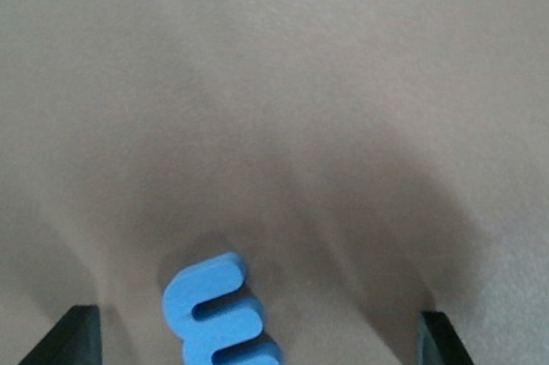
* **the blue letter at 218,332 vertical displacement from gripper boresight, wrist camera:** 0.4 in up
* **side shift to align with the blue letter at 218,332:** 0.4 in to the left
